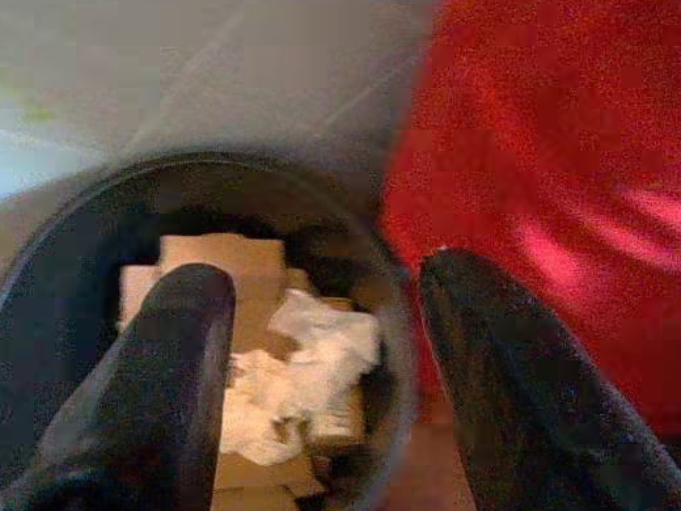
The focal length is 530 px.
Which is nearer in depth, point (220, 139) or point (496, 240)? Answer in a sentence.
That would be point (496, 240).

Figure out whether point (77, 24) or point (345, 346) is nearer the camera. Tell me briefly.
point (77, 24)

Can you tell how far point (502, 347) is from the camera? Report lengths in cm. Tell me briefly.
Depth: 6.8cm.

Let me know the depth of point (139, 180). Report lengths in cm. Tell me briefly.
38.3cm from the camera.

